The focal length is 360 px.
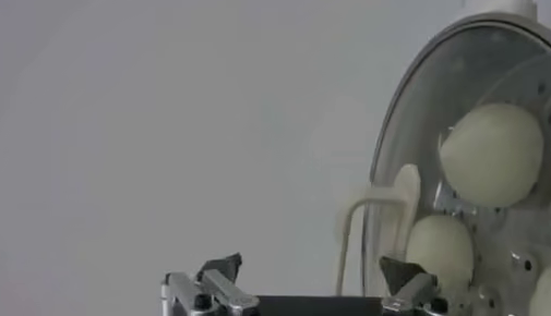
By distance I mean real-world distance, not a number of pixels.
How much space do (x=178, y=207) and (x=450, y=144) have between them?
17.87 inches

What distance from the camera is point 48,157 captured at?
1.877 ft

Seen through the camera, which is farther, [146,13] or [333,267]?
[333,267]

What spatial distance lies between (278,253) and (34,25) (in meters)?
0.513

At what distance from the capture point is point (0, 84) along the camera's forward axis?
0.556m

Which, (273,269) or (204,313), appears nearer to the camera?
(204,313)

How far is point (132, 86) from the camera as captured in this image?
1.884ft

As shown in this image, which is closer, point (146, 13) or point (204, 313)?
point (204, 313)

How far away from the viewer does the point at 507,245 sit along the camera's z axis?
25.2cm

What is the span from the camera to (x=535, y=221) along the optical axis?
9.09 inches

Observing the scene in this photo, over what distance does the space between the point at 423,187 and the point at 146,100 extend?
0.435 metres

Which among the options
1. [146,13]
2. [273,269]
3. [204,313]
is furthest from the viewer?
[273,269]

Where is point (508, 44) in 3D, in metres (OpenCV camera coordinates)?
(0.159, -0.077, 0.237)

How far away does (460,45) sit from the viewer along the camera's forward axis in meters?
0.257

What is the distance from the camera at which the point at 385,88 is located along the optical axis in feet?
1.970

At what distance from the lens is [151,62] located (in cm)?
57.4

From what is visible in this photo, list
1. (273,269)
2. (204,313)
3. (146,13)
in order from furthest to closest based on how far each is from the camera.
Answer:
(273,269)
(146,13)
(204,313)

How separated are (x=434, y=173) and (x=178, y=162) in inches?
15.76

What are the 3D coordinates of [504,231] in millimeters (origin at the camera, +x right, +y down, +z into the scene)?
(173, 55, 257)

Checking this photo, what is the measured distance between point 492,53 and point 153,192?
0.507 meters

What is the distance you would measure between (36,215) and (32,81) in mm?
205

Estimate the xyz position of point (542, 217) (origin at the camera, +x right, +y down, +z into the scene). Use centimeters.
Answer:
(17.8, 3.9, 22.5)

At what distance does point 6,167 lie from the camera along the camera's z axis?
56.6cm
